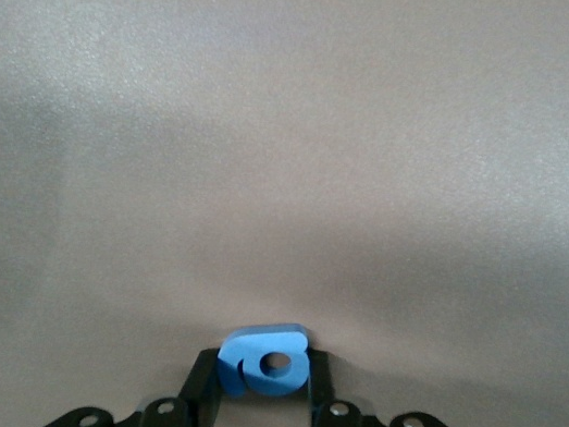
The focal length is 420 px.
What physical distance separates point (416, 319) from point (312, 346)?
0.128 feet

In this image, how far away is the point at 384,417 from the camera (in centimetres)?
15.5

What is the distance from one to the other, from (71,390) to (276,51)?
146 millimetres

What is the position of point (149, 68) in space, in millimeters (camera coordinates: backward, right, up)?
(-144, -46, 49)

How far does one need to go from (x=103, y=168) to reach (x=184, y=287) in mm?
50

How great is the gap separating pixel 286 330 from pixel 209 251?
39 millimetres

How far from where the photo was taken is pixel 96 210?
151mm

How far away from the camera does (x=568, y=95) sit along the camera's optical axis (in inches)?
5.51

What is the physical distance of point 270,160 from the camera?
146 mm

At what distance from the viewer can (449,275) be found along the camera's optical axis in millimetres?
148

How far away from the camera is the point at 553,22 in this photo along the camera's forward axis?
0.452 ft

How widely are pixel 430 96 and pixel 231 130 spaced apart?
0.07m

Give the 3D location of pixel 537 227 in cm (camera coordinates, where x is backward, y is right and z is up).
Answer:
(-14.5, 8.9, -0.5)

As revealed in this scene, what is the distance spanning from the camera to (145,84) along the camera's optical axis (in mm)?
145

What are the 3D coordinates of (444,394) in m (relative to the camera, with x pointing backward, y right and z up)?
(-0.154, 0.060, -0.068)

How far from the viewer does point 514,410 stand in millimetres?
153

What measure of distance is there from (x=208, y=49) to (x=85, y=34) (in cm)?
4.2

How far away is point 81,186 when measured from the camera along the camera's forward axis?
0.15 m
